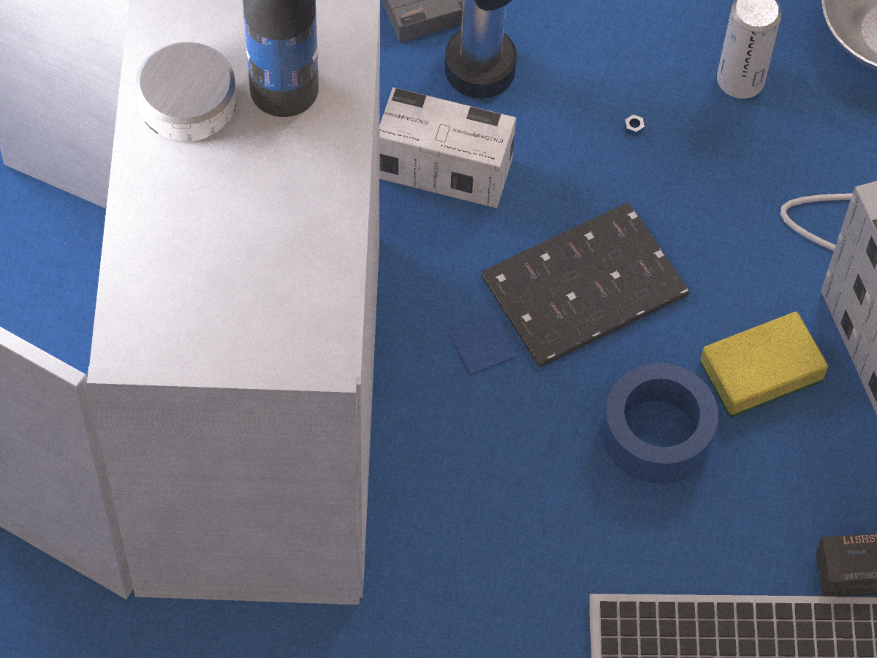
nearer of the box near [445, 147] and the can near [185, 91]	can
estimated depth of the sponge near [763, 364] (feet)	8.2
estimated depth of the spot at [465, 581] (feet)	7.9
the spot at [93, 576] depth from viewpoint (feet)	7.9
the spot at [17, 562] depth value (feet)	7.9
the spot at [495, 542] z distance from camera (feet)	8.0
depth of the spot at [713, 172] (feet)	8.7
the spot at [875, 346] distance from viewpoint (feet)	8.1
